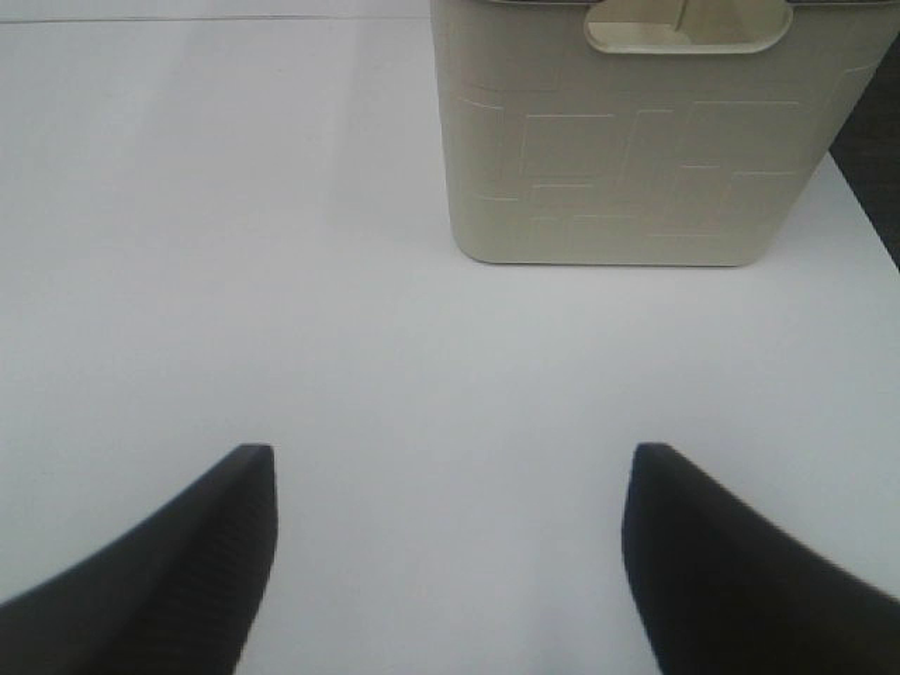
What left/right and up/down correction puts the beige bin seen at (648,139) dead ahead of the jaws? 4.4 inches right and 1.0 inches up, roughly.
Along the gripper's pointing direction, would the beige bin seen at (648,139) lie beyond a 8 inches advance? Yes
